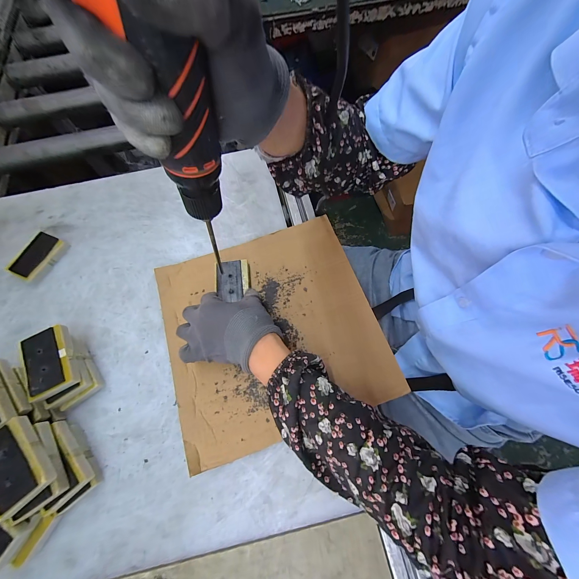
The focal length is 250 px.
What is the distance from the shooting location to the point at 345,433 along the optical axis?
0.711 feet

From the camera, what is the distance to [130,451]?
1.059 feet

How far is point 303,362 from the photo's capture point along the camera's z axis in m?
0.246

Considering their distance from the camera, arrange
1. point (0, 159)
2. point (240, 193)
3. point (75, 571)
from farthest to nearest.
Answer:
1. point (0, 159)
2. point (240, 193)
3. point (75, 571)

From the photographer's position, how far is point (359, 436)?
0.703 feet

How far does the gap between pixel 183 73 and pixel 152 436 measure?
38.2 cm

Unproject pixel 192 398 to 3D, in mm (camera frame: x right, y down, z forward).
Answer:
(-129, 146, 339)

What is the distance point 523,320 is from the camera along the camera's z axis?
182mm

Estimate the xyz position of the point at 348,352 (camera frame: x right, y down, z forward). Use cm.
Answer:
(8.2, 8.7, 35.2)

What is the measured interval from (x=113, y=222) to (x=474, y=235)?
522mm

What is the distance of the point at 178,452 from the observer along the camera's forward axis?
12.68 inches

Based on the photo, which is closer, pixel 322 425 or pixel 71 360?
pixel 322 425

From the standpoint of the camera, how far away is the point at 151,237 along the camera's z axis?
0.432m

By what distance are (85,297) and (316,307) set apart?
35.9 cm

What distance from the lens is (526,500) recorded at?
0.156 metres

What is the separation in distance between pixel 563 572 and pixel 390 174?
13.45 inches

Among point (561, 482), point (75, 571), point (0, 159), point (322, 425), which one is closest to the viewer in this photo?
point (561, 482)

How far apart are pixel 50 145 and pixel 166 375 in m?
0.562

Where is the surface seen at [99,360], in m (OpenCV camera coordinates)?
(-0.274, 0.102, 0.365)

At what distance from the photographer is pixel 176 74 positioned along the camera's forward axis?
0.384ft

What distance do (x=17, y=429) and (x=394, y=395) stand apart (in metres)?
0.431

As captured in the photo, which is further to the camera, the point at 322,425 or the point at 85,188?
the point at 85,188

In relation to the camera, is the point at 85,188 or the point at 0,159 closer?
the point at 85,188
